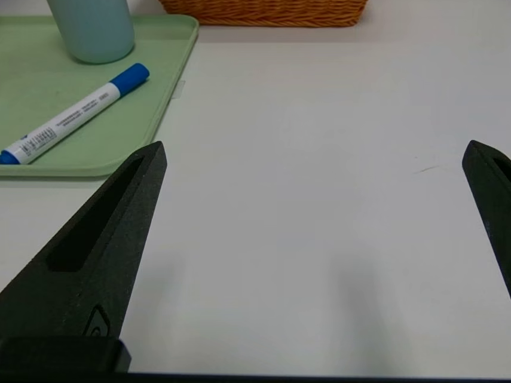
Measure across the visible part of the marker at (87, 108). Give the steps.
Actual span ≈ 13.7 cm
Edges: (3, 164), (147, 70)
Span in the image = √((147 − 3)² + (164 − 70)²) = 172 px
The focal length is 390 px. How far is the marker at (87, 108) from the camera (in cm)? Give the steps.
Distance = focal length × actual span / span in the image = 390 × 13.7 / 172 = 31.1 cm
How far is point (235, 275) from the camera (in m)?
0.21
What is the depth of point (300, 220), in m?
0.23
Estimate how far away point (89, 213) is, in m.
0.09
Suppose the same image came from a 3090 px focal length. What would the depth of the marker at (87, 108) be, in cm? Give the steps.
Distance = focal length × actual span / span in the image = 3090 × 13.7 / 172 = 246.1 cm
